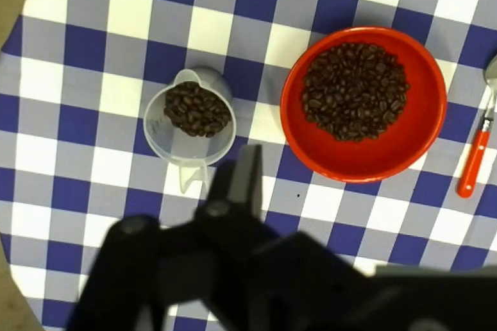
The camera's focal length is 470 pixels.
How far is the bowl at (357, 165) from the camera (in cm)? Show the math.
True size ≈ 16.1 cm
Opposite edges: (279, 112), (446, 97)
Size in the image = √((446 − 279)² + (112 − 97)²) = 168 px
Distance from the camera = focal length × true size ÷ size in the image = 470 × 16.1 ÷ 168 = 45.0 cm
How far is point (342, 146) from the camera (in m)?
0.512
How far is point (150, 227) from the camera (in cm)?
10.5
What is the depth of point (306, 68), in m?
0.479
